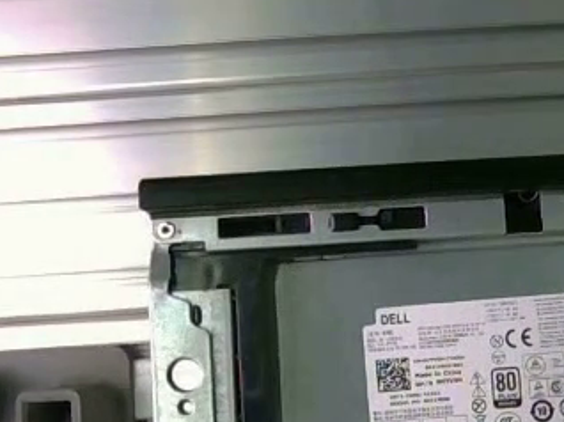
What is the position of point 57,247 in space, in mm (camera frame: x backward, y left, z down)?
(-392, 117, 20)

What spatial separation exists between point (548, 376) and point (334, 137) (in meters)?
0.210

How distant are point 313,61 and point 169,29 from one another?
0.080m

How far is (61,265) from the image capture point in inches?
15.35

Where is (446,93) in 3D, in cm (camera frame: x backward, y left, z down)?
(-37.9, -8.9, -6.4)

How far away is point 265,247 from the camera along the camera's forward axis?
0.206 m

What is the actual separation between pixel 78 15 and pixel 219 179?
24.1 cm

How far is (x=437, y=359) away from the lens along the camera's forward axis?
0.205 m

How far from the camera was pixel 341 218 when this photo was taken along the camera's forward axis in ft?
0.669

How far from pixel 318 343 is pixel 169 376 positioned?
0.044m

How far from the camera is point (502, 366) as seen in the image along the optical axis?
0.202 meters

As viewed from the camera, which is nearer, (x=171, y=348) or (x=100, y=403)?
(x=171, y=348)

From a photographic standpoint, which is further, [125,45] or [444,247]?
[125,45]

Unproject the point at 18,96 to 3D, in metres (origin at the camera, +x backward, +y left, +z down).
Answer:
(-0.408, 0.139, -0.060)

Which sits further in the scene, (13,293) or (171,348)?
(13,293)

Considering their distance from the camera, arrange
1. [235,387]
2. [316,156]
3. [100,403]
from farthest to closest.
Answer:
[316,156] → [100,403] → [235,387]

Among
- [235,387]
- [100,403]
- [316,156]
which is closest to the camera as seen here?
[235,387]

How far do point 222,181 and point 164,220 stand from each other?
0.067 ft

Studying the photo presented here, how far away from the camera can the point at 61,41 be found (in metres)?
0.410

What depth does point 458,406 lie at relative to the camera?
202 mm

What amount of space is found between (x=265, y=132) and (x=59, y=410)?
0.175m

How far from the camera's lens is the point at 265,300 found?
210 millimetres

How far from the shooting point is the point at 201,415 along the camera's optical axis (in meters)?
0.197
